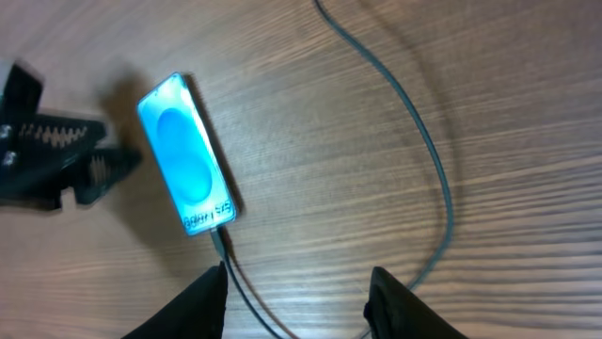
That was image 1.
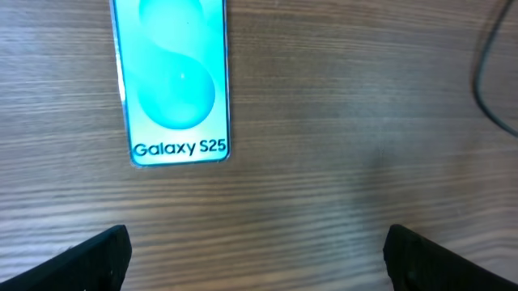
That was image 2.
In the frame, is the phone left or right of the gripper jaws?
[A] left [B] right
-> [A]
